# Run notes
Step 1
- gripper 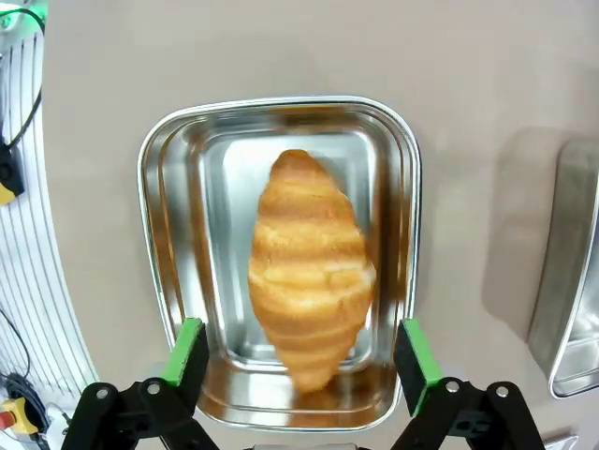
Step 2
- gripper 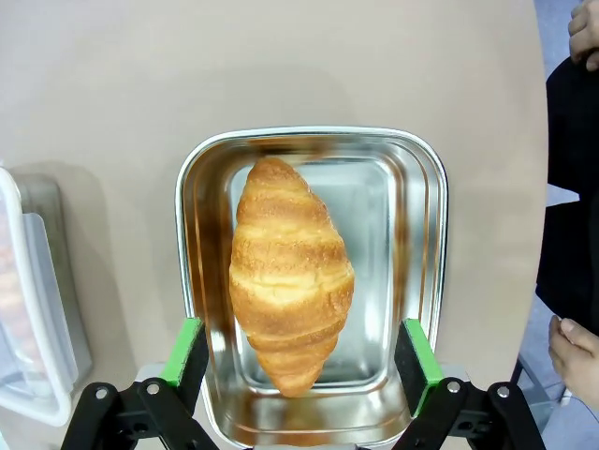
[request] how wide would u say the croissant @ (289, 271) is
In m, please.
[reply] 0.066 m
